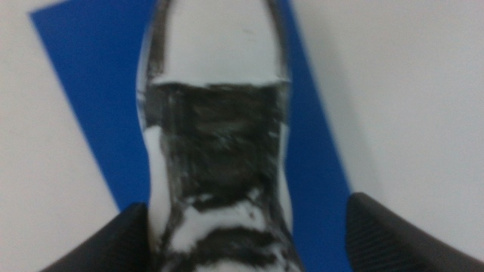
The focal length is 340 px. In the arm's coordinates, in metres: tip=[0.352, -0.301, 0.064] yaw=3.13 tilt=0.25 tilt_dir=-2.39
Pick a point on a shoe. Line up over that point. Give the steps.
Shoe: at (215, 136)
Spot straight below the gripper: (253, 225)
Gap right in the image ≈ -0.013 m
Gap up in the image ≈ 0.036 m
Image right, in the arm's axes = (cos(yaw), sin(yaw)) = (cos(3.13), sin(3.13)) = (-1.000, 0.012)
Image up, in the arm's axes = (-sin(yaw), cos(yaw)) = (-0.012, -1.000)
Move = gap right × image right + gap up × image up = -0.013 × (-1.000, 0.012) + 0.036 × (-0.012, -1.000) = (0.013, -0.036) m
Goal = tip + move = (0.352, -0.301) + (0.013, -0.036) = (0.365, -0.337) m
Distance to move = √(0.013² + (-0.036)²) = 0.038 m
Lined up already (within 0.02 m)? 0.038 ≥ 0.02, so no
